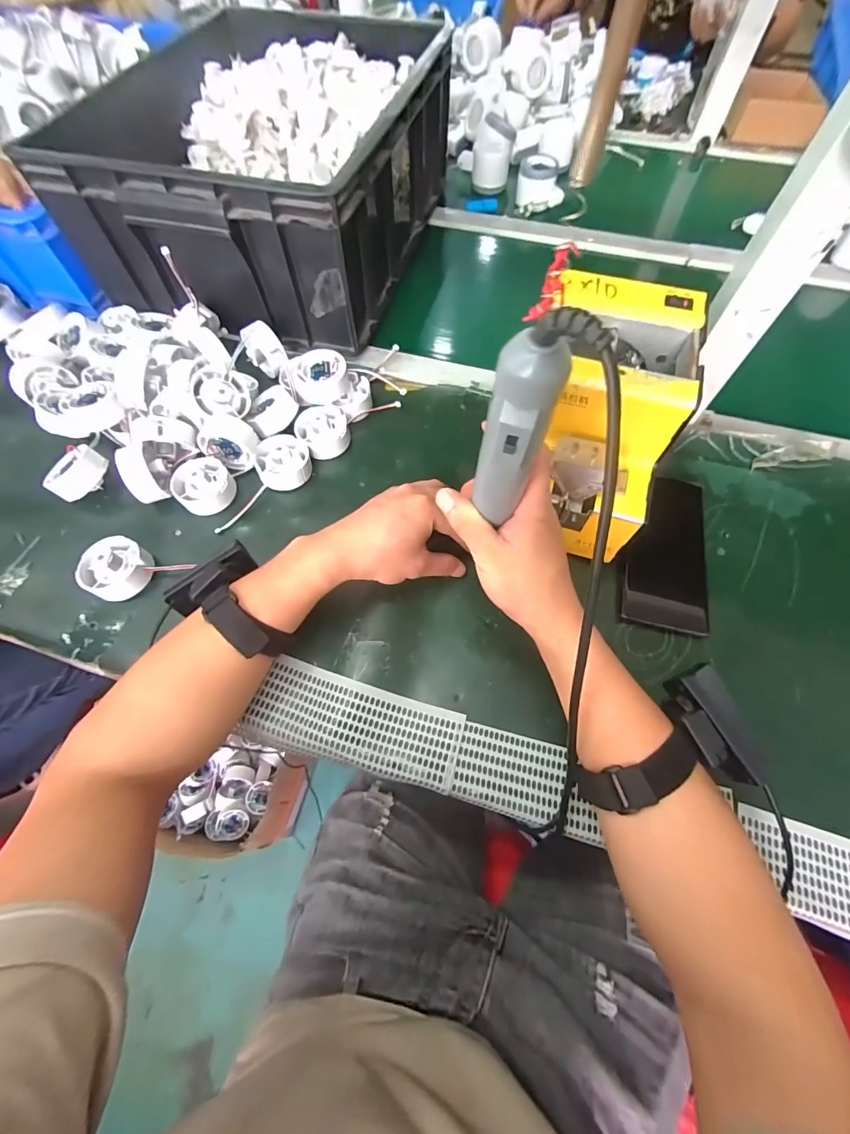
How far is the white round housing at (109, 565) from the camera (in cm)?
38.8
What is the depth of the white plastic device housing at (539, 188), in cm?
66.8
